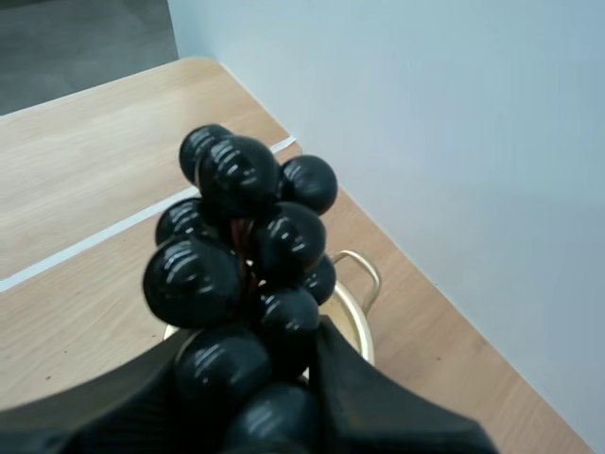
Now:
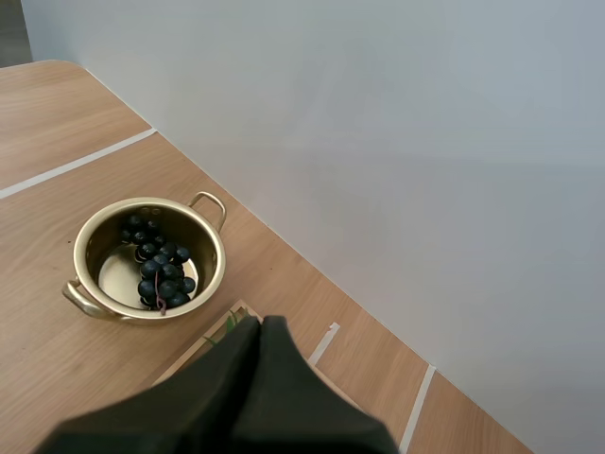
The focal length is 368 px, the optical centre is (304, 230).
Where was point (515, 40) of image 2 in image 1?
out of view
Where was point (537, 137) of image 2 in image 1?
out of view
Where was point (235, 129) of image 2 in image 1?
[404, 147]
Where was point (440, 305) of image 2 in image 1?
out of view
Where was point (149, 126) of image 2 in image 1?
[287, 134]
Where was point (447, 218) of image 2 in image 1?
out of view
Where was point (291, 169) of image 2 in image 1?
[494, 219]
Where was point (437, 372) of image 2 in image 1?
out of view
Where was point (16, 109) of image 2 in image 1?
[146, 120]
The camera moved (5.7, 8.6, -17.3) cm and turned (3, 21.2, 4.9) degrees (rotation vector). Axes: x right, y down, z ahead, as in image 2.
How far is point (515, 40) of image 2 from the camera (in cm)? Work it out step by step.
In image 1: out of view, so can't triangulate
Estimated depth: about 31.2 cm
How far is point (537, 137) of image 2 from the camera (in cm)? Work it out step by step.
In image 1: out of view, so can't triangulate
Estimated depth: about 34.3 cm
